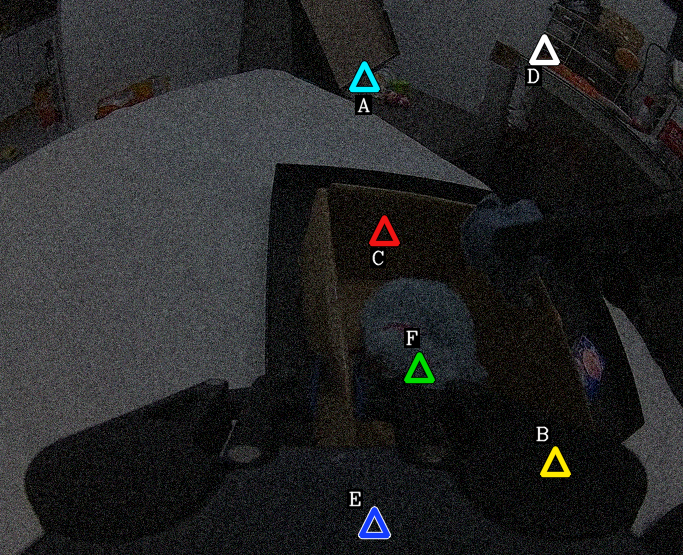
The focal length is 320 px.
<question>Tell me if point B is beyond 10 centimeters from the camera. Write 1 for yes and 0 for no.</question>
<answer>0</answer>
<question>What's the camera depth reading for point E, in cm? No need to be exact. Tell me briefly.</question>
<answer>The camera is 4 centimeters from point E.</answer>
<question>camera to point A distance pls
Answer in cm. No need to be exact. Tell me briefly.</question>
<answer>The depth is 70 centimeters.</answer>
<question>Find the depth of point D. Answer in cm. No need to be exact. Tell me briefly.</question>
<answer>45 centimeters.</answer>
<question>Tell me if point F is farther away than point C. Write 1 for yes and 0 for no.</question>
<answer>0</answer>
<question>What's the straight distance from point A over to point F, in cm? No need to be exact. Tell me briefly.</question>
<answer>Around 80 centimeters.</answer>
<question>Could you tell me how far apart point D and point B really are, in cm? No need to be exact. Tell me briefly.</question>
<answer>I get 82 centimeters.</answer>
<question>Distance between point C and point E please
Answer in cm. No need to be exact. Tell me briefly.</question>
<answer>22 centimeters or so.</answer>
